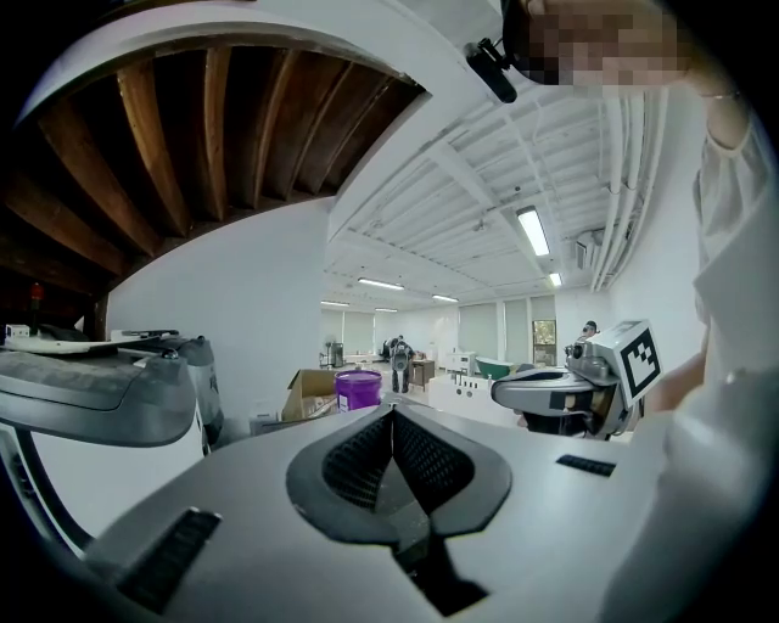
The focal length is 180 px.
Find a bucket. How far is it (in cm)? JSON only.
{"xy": [359, 391], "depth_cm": 54.0}
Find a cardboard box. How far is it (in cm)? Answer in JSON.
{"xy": [309, 393], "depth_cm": 101.2}
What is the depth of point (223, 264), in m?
1.04
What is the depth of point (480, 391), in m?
2.76
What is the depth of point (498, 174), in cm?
132.2
